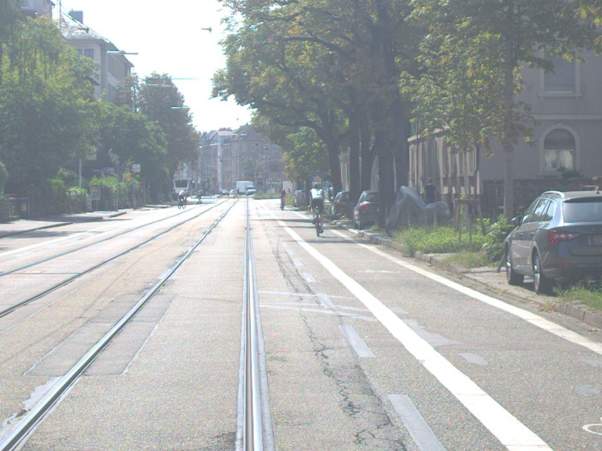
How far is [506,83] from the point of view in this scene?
32.4 metres

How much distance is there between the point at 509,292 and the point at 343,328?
26.8 feet

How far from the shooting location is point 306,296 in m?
23.6

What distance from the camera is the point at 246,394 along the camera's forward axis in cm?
1226

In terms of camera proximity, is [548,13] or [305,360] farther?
[548,13]

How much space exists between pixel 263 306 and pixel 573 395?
33.0 ft

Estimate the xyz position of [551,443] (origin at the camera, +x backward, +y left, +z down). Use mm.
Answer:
(-9949, -1510, 1301)

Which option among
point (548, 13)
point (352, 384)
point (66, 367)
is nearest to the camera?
point (352, 384)

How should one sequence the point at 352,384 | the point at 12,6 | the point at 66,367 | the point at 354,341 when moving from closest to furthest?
1. the point at 352,384
2. the point at 66,367
3. the point at 354,341
4. the point at 12,6

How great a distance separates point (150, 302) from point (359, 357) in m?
8.33

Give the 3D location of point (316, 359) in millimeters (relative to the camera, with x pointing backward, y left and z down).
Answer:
(-14703, -138, 1192)

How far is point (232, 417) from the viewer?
1090 centimetres

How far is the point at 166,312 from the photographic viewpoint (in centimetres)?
2056

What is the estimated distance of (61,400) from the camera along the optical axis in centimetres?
1218

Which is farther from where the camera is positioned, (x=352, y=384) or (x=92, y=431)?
(x=352, y=384)

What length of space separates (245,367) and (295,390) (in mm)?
1630

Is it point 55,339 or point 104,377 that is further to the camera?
point 55,339

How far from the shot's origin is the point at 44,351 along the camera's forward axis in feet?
50.4

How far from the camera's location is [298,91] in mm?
78489

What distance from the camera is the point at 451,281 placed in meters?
28.5

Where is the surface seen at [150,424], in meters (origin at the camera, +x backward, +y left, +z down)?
(-10.58, 0.96, 1.27)

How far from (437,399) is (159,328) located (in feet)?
22.0

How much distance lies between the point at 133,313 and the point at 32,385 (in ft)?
25.6
